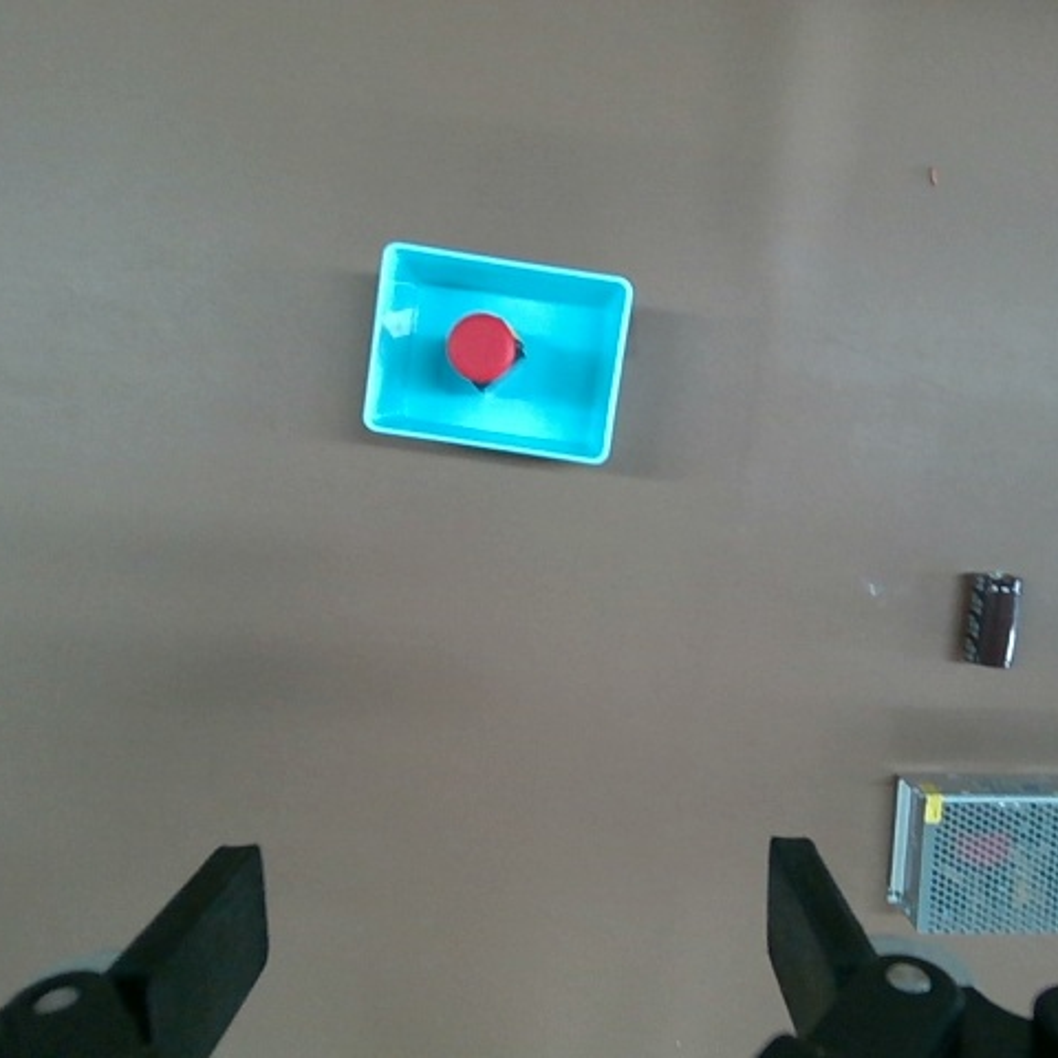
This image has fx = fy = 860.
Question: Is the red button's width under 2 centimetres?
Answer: Nope.

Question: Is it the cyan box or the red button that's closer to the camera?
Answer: The red button.

